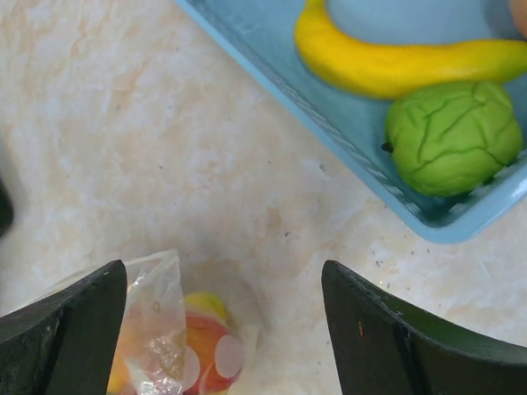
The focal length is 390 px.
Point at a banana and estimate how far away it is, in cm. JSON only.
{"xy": [374, 70], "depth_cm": 24.4}
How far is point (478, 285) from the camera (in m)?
0.255
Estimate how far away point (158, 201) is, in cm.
37.4
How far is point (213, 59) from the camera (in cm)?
34.4
